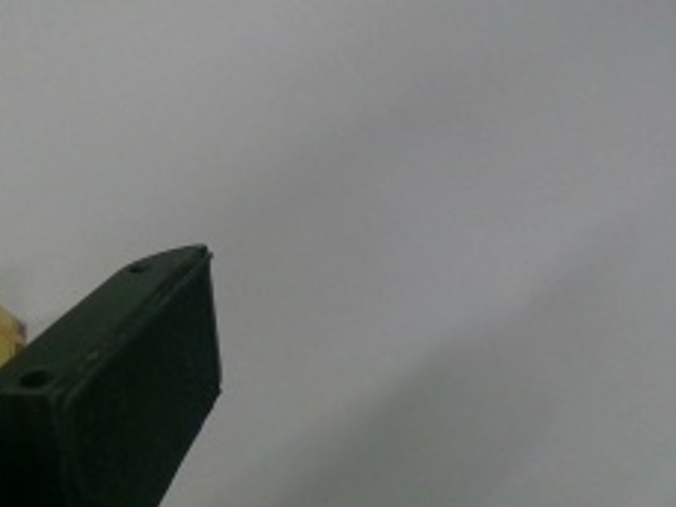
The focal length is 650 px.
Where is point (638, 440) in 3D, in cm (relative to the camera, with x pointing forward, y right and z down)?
(13.1, 6.4, 4.0)

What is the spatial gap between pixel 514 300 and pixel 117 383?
0.102 m

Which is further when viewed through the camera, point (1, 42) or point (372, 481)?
point (1, 42)

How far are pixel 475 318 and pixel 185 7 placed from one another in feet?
0.479

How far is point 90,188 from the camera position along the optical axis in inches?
7.37

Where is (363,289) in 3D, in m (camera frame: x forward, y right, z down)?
(0.159, 0.007, 0.009)

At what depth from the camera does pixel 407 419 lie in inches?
5.58

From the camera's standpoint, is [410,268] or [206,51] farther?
[206,51]

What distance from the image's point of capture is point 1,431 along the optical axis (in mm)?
66

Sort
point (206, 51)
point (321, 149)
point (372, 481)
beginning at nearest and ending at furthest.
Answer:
1. point (372, 481)
2. point (321, 149)
3. point (206, 51)

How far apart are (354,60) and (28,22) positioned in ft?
0.372

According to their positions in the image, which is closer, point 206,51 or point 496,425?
point 496,425

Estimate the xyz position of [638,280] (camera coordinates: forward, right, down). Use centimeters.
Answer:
(14.8, 7.3, 0.7)

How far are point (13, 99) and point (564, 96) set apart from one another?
0.547 feet

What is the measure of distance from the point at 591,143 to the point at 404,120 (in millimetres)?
53

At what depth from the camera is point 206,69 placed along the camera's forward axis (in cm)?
20.4

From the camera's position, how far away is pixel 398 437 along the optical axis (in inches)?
5.52

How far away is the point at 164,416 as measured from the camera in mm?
84

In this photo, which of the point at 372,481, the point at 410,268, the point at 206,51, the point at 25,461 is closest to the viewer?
the point at 25,461

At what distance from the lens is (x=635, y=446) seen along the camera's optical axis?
131 millimetres

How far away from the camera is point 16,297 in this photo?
17.3 cm

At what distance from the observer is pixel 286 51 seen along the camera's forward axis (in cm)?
20.4

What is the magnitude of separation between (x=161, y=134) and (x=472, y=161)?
90 mm
